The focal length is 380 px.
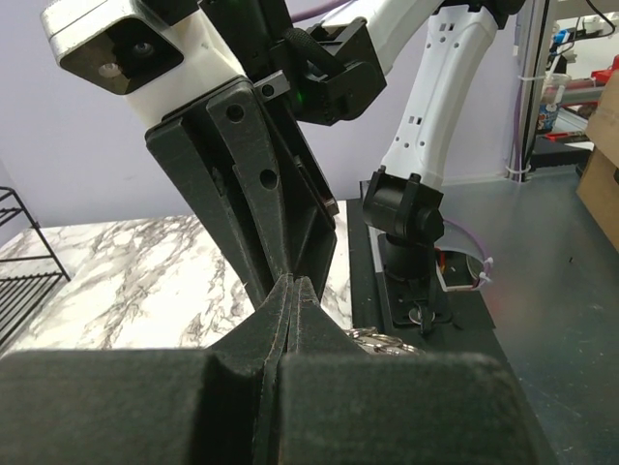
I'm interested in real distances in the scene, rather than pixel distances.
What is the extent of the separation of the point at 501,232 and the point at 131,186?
71.9cm

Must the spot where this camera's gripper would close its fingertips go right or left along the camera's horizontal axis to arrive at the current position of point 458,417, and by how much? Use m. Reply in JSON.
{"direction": "right", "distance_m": 0.018}

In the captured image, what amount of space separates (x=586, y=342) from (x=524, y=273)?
0.12 m

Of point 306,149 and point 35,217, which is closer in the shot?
point 306,149

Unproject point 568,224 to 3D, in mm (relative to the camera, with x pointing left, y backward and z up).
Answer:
(-395, -578, 20)

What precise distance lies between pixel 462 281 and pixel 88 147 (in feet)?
2.44

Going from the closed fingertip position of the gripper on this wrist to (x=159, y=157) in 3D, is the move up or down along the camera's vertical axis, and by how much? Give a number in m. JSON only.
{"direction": "up", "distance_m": 0.056}

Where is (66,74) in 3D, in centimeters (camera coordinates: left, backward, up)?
(45.2, -68.8, 29.9)

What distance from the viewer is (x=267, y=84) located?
17.6 centimetres

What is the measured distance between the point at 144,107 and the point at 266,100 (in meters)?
0.06

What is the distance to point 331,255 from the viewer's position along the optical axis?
0.701ft

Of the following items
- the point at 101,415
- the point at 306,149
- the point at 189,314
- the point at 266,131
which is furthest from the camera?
the point at 189,314

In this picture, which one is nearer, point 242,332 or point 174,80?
point 242,332

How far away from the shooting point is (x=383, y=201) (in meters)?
0.45

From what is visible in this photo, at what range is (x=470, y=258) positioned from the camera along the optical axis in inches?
21.40

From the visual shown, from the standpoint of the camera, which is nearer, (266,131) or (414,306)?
(266,131)

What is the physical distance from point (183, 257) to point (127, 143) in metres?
0.29

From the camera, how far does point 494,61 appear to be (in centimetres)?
63.8

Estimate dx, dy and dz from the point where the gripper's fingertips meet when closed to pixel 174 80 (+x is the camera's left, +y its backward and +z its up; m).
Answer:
(0.056, -0.022, 0.090)

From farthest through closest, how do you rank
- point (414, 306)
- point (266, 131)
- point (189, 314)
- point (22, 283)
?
point (22, 283) > point (189, 314) > point (414, 306) > point (266, 131)

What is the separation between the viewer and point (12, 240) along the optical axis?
2.570 ft

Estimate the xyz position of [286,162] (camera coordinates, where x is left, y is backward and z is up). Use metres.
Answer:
(0.012, -0.181, 0.036)

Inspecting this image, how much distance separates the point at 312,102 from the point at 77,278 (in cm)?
55.0

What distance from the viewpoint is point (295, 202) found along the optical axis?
7.55 inches

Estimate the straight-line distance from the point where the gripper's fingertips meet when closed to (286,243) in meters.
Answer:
0.03

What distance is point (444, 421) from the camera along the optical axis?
30 mm

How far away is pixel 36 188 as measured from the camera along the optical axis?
2.692ft
